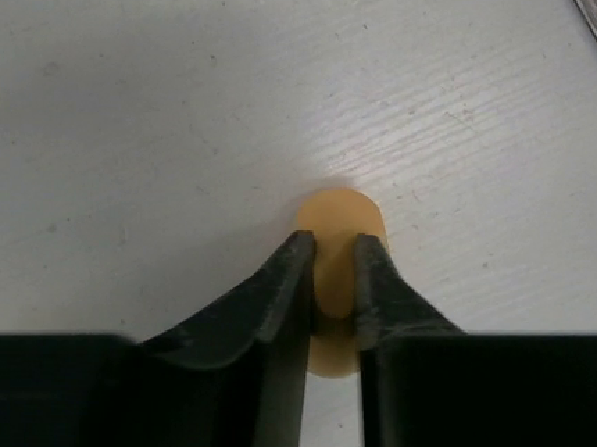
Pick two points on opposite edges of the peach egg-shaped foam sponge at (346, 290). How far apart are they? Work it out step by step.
Actual size ≈ 5.3 cm
Endpoints: (336, 187), (354, 372)
Size in pixels = √((354 - 336)² + (372 - 187)²) = 186 px
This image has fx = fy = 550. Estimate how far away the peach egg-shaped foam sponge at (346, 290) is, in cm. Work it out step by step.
Distance from the camera = focal length × actual size / size in pixels = 550 × 5.3 / 186 = 15.7 cm
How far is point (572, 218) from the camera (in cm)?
18.9
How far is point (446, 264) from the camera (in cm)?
18.3
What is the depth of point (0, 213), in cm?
14.7
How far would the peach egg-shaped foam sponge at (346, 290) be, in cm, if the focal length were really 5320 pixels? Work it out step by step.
Distance from the camera = focal length × actual size / size in pixels = 5320 × 5.3 / 186 = 151.6 cm
